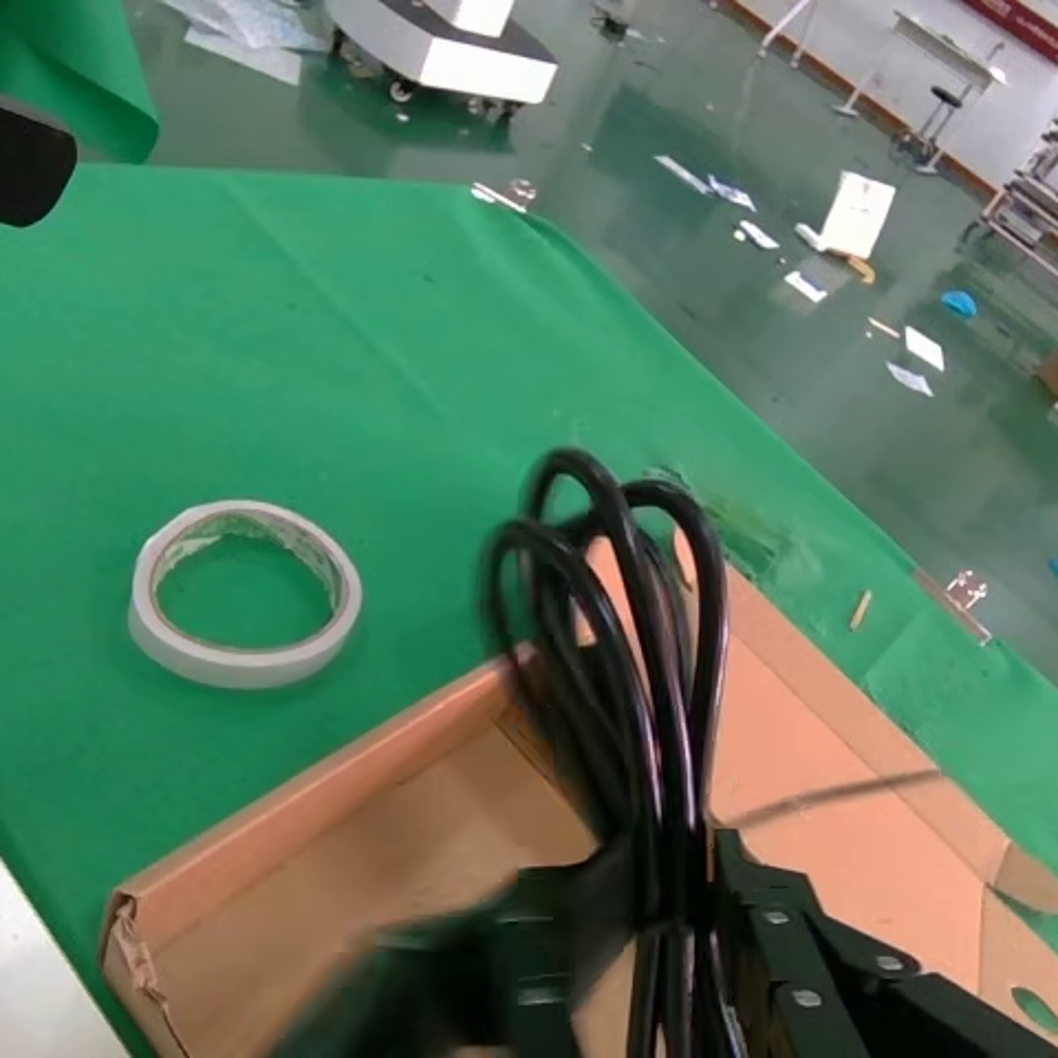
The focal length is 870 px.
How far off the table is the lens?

The camera is at 0.314 m.

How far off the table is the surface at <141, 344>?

Its height is 0.000 m.

